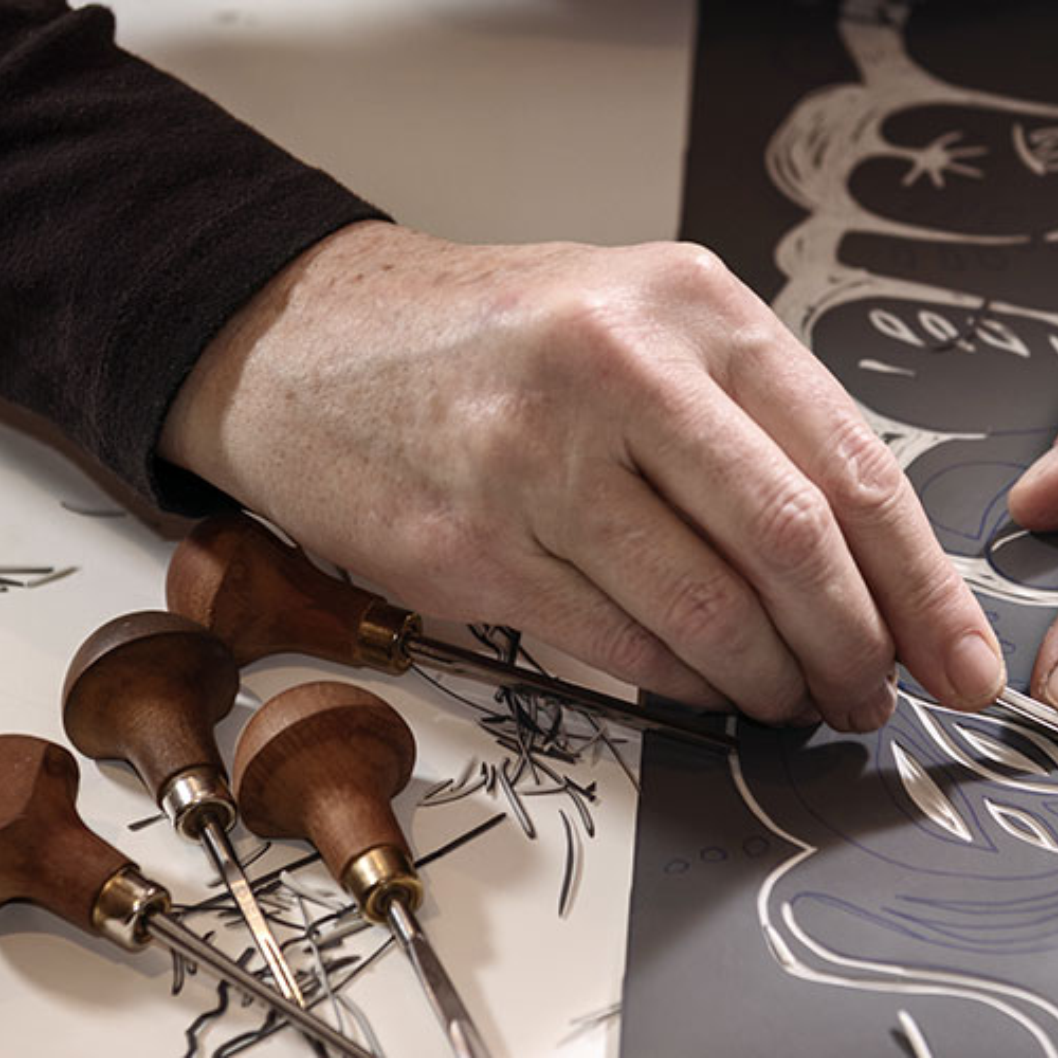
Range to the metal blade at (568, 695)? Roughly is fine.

54 centimeters

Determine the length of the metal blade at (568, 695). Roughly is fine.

8 centimeters

